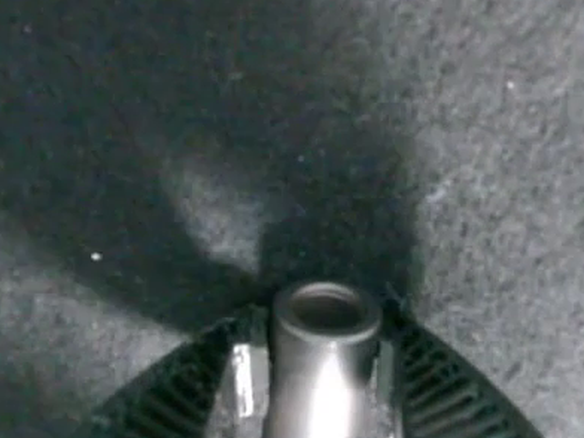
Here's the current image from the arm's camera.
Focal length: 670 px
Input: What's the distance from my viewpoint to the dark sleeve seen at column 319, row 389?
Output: 11.8 centimetres
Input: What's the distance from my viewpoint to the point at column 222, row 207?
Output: 12.7 centimetres
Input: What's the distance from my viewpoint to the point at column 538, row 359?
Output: 14.1 centimetres
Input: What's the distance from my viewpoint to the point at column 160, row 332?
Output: 14.2 centimetres
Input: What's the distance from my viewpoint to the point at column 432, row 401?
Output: 10.2 centimetres
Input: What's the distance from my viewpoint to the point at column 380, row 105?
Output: 11.6 centimetres
